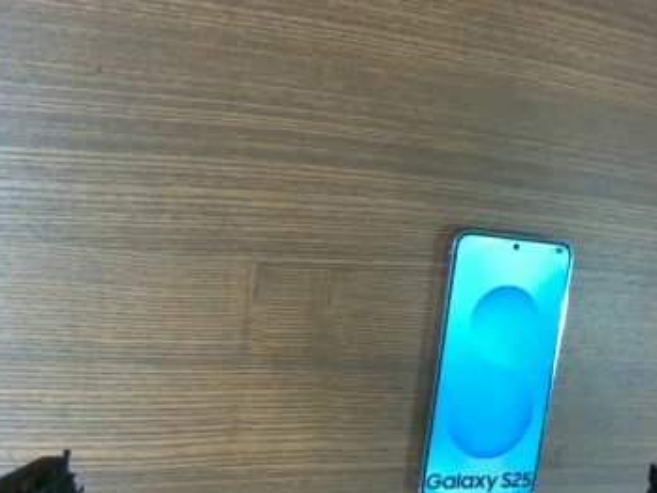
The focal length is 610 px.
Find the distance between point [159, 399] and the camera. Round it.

Looks like 0.29 meters.

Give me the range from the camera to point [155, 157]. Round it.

The depth is 0.28 meters.

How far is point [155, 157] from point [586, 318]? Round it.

Around 0.24 meters.

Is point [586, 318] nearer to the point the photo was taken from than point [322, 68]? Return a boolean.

false

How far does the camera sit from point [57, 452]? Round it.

That's 0.28 meters.

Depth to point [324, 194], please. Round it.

Maybe 0.30 meters.

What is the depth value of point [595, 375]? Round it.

Its depth is about 0.34 meters.

